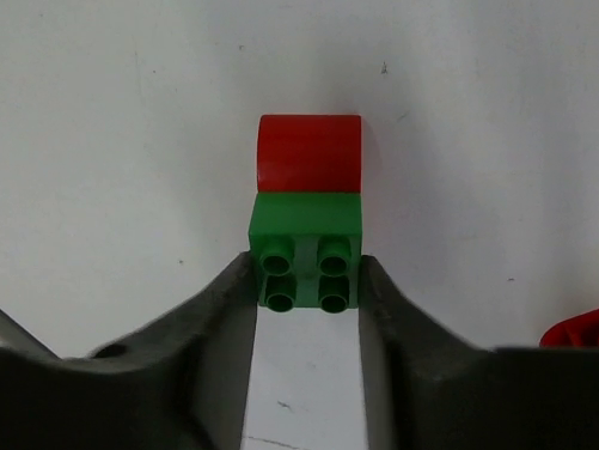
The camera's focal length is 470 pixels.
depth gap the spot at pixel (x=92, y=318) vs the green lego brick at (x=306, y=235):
9.5 cm
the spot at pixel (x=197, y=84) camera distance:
14.3 cm
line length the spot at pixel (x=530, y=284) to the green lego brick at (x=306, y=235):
11.5 cm
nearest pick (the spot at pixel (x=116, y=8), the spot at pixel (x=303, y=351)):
The spot at pixel (x=116, y=8)
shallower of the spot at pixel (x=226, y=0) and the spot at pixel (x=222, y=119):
The spot at pixel (x=226, y=0)
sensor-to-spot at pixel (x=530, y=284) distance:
19.1 cm
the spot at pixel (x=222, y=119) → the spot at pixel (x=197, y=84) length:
1.3 cm
